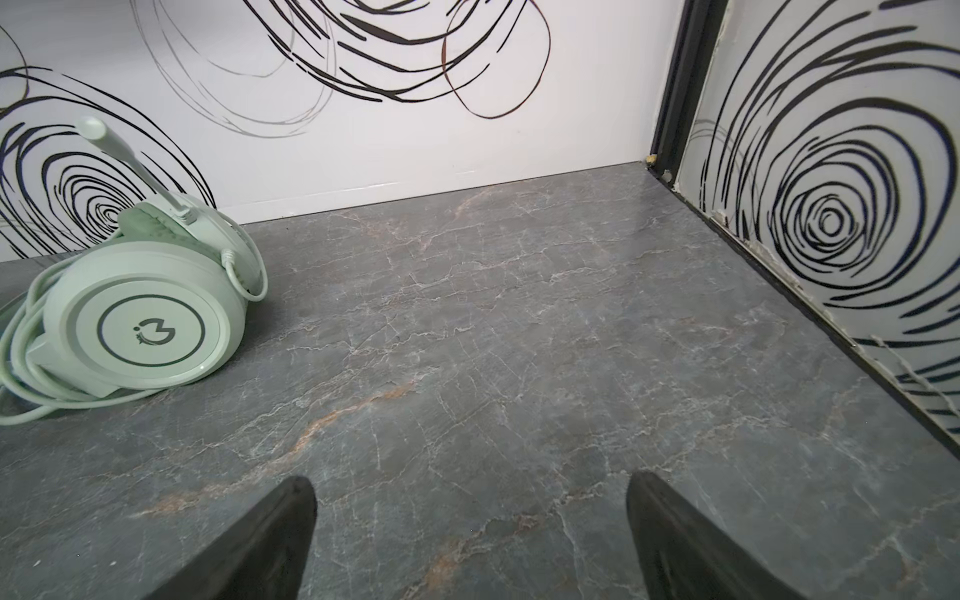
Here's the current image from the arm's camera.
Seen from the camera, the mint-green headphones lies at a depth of 0.208 m.
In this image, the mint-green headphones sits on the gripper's left.
